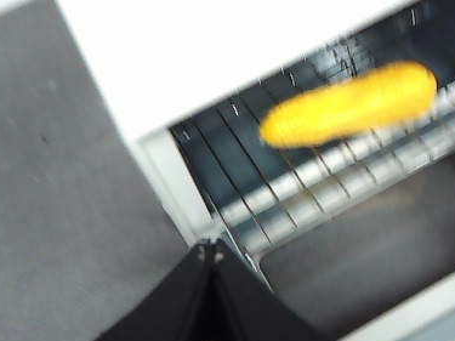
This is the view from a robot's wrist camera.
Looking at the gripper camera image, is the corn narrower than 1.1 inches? No.
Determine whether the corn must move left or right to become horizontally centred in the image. Left.
